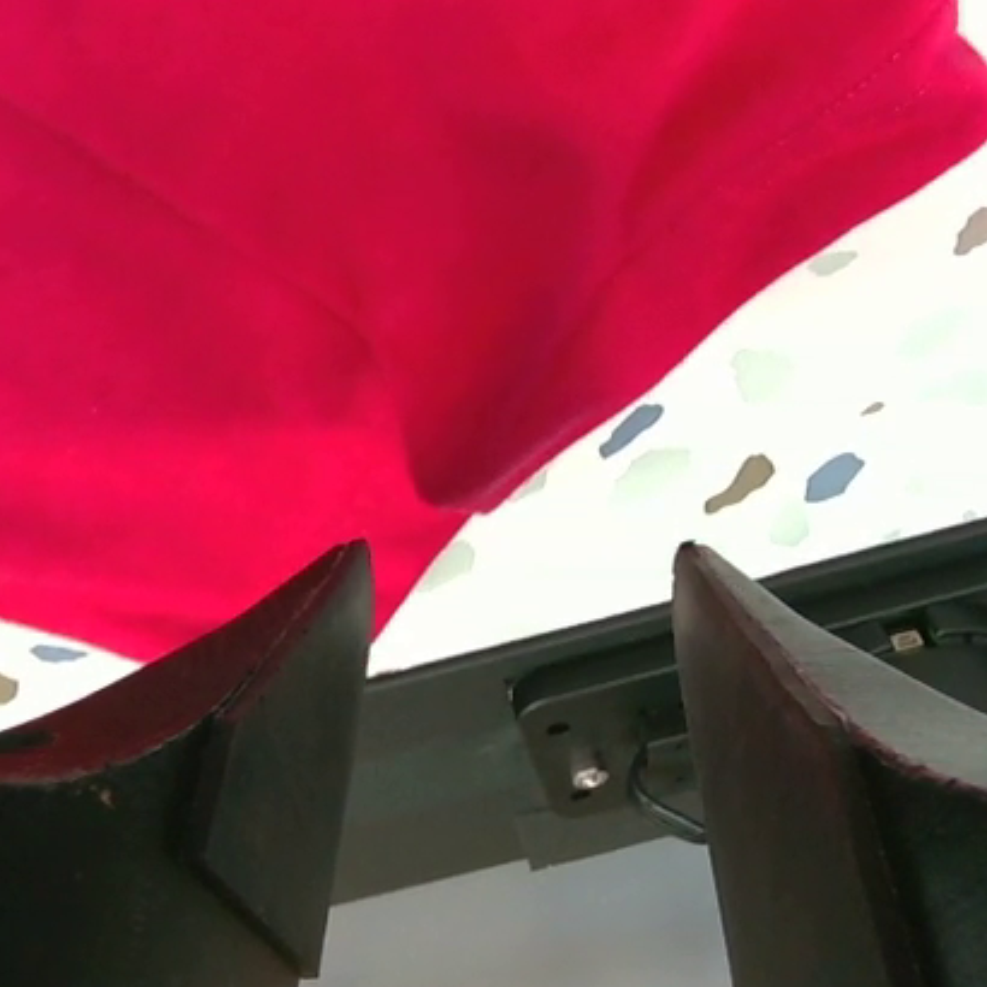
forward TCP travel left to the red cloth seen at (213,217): 3.7cm
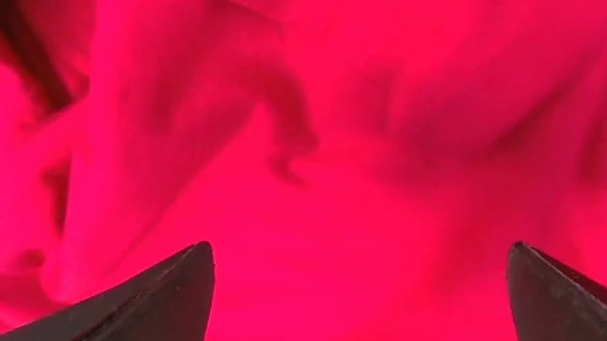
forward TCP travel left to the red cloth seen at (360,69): 5.7cm
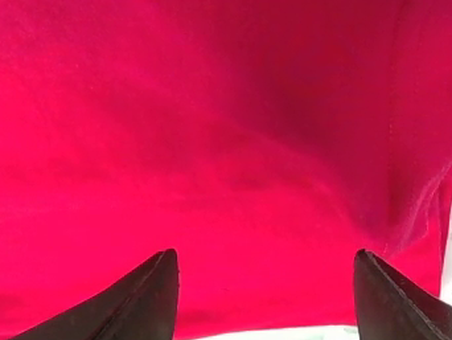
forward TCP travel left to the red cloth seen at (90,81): 4.0cm
